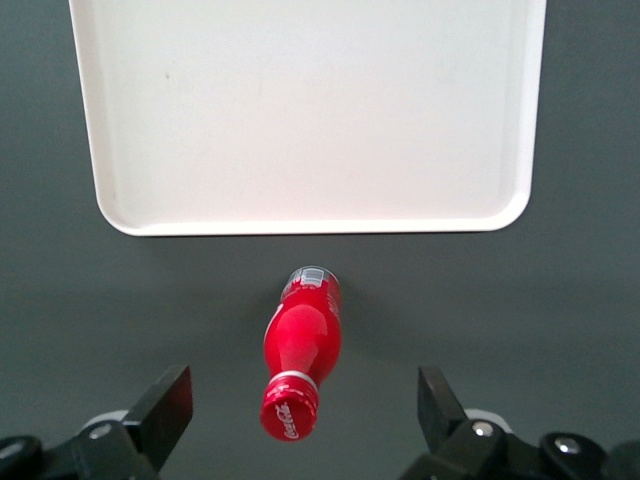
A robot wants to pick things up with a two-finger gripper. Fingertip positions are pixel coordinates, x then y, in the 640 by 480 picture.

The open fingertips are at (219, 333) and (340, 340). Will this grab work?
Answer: No

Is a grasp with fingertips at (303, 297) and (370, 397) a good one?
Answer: No

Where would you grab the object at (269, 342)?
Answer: [[235, 366], [353, 380]]

